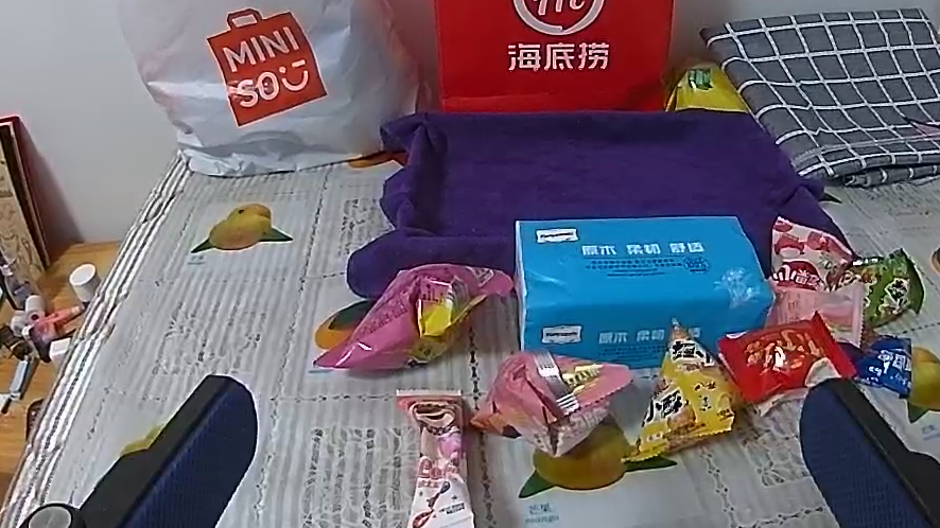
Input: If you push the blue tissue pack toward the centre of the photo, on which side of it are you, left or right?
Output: right
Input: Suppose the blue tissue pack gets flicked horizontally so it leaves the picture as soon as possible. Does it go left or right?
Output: right
